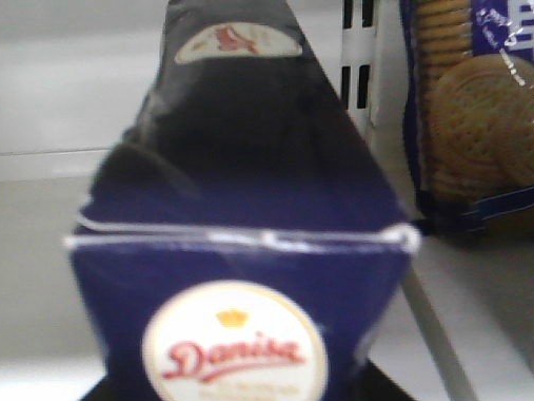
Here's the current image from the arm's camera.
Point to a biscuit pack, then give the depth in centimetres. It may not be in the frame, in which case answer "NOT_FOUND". 479,117, 22.5 cm
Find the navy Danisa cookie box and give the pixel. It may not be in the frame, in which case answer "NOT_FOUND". 237,360
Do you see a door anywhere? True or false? False.
